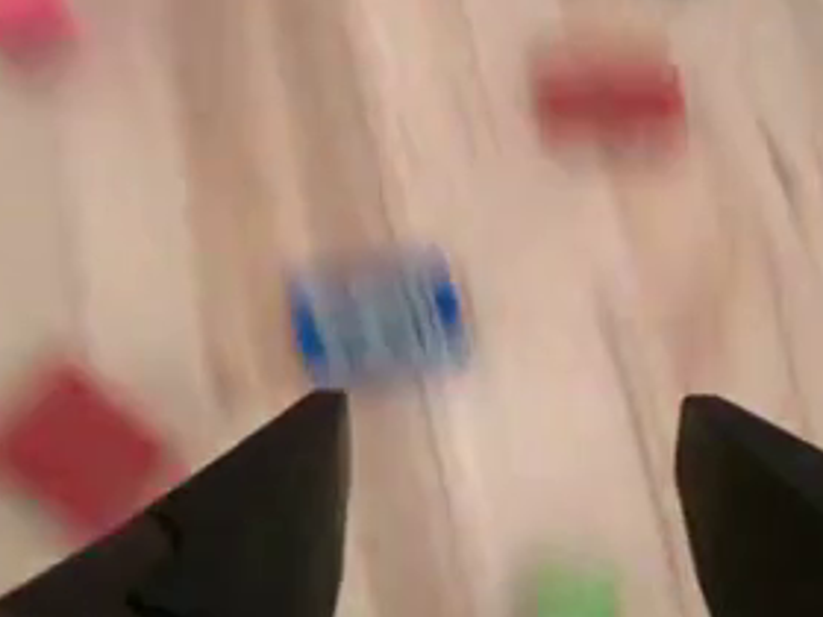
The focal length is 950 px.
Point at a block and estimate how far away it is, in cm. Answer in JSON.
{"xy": [77, 453], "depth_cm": 31.3}
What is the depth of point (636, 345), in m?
0.383
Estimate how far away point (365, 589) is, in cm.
33.6
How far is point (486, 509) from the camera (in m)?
0.352
